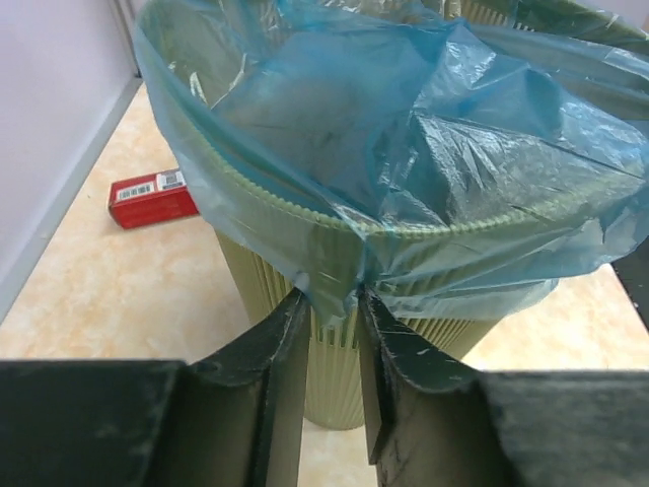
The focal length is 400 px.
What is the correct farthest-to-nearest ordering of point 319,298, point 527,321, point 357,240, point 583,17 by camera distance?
point 527,321
point 583,17
point 319,298
point 357,240

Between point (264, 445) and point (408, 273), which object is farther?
point (408, 273)

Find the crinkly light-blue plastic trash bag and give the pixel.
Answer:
(426, 133)

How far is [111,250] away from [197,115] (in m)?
0.391

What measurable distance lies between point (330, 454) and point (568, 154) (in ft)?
1.016

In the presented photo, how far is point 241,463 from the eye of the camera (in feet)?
0.150

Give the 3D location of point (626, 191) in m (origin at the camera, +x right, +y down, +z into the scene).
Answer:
(0.107, -0.019, 0.141)

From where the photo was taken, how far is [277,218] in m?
0.126

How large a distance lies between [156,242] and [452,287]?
1.412ft

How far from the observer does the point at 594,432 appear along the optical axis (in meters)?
0.030

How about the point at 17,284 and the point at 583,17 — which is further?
the point at 17,284

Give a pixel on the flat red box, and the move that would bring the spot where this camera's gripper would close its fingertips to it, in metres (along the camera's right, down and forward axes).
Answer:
[153,198], offset (-0.216, -0.075, 0.332)

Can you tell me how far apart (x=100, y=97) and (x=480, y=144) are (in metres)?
0.699

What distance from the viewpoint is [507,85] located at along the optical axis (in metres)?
0.187

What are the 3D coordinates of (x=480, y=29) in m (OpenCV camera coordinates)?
(0.091, -0.129, 0.236)

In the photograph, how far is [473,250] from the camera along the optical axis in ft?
0.420

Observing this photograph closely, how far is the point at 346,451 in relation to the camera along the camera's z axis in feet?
1.147

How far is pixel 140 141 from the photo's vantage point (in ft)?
2.020

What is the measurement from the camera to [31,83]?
0.503 m
